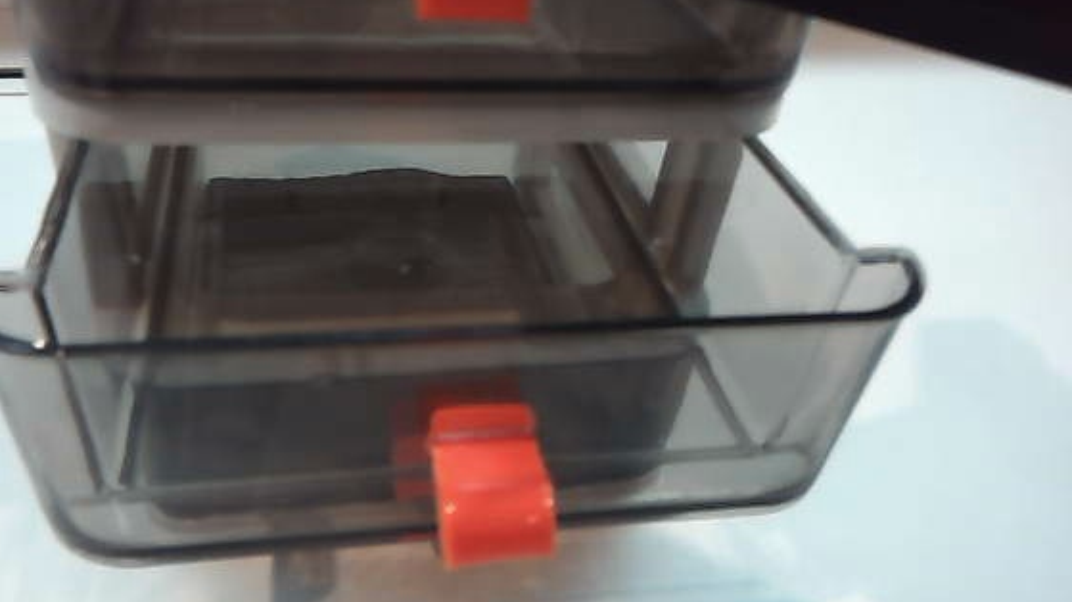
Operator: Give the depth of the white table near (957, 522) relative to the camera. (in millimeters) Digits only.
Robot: 239
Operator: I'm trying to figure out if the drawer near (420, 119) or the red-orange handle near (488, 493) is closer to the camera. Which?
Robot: red-orange handle
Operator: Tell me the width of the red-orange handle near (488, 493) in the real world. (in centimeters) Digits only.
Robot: 1.7
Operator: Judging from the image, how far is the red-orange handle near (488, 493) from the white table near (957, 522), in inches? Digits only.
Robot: 7.0
